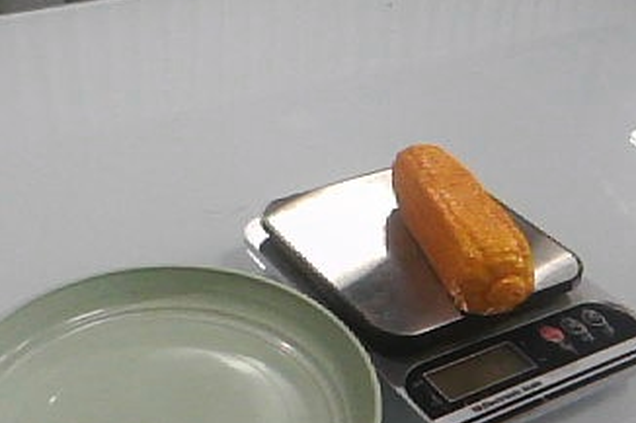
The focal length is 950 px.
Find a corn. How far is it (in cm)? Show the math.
Location: (467, 234)
Opposite edges: (423, 252), (496, 203)
Apparent size = √((496 - 423)² + (252 - 203)²) = 88 px
Actual size ≈ 4.4 cm
Depth = focal length × actual size / apparent size = 950 × 4.4 / 88 = 47.5 cm
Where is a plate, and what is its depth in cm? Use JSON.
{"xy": [116, 357], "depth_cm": 48.6}
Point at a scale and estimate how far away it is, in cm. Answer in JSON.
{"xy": [475, 373], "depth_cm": 46.0}
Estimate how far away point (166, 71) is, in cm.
79.9
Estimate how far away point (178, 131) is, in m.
0.711
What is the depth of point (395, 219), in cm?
54.4
